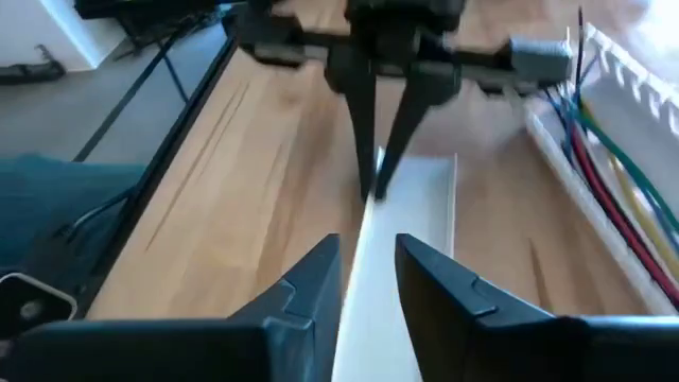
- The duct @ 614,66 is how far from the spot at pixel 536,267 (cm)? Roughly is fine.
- Around 20 centimetres, point to point.
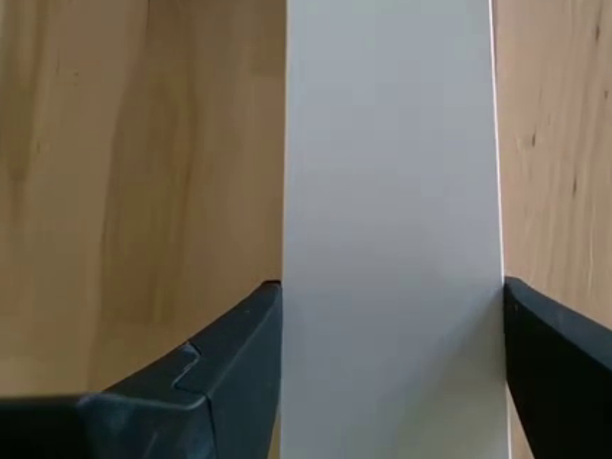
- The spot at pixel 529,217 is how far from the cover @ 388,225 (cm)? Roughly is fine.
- Around 7 centimetres, point to point.
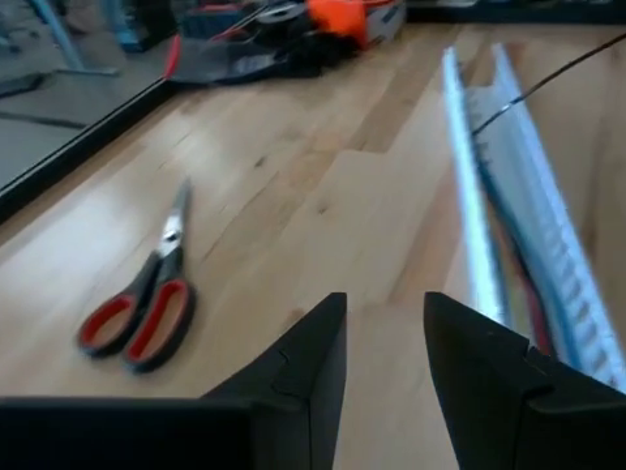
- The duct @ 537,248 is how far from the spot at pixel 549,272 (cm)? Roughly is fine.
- Around 2 centimetres, point to point.
